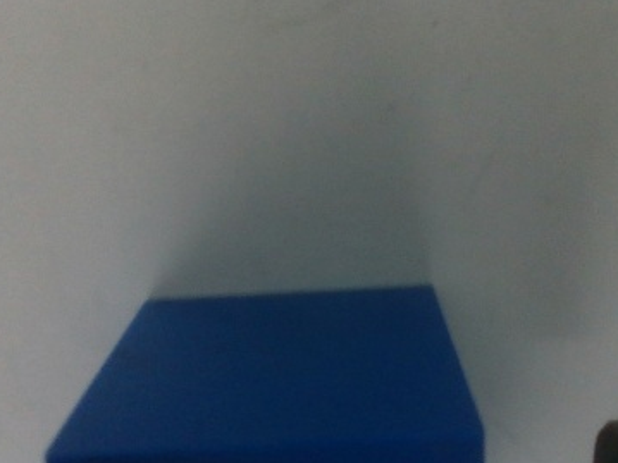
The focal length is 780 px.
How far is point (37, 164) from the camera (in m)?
0.131
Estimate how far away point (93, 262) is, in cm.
13.6
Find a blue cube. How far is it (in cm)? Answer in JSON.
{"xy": [265, 453], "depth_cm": 9.0}
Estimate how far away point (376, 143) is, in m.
0.132
